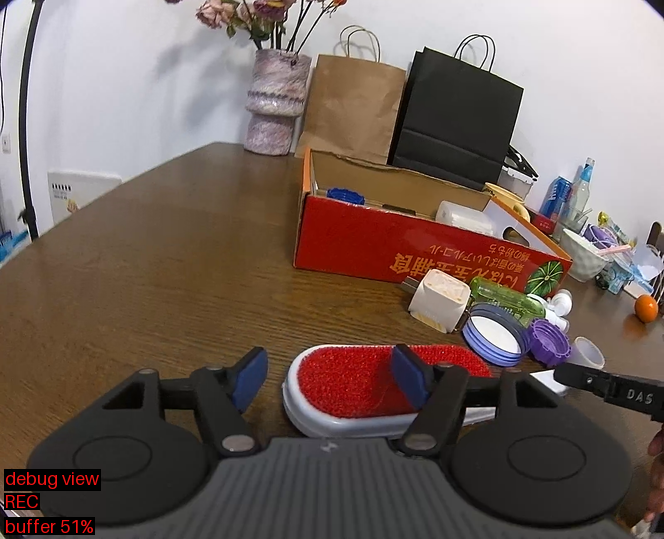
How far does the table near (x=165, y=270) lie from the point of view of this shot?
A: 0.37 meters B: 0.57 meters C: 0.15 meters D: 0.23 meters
D: 0.23 meters
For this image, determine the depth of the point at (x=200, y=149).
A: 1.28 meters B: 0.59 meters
B: 0.59 meters
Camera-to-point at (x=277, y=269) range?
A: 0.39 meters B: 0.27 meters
B: 0.27 meters
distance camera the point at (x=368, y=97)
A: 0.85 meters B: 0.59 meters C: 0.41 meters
B: 0.59 meters
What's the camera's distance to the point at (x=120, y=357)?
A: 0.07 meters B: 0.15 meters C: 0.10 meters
B: 0.15 meters
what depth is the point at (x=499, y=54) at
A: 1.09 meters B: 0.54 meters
B: 0.54 meters
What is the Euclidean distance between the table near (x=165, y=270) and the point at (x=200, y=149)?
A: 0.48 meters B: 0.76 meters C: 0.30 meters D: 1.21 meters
A: 0.48 meters
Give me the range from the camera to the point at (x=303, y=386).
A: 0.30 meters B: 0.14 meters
B: 0.14 meters
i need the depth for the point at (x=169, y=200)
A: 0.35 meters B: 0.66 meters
A: 0.35 meters
